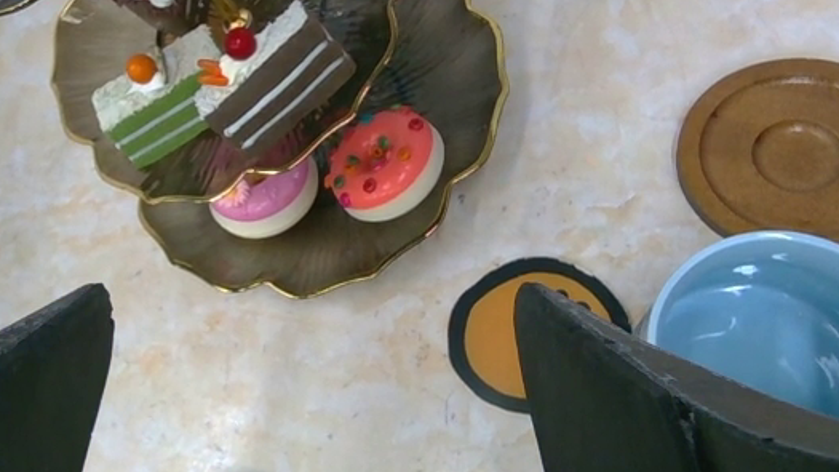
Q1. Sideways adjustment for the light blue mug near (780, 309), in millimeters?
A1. Right: 211 millimeters

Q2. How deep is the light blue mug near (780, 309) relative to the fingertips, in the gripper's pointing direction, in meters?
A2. Roughly 0.084 meters

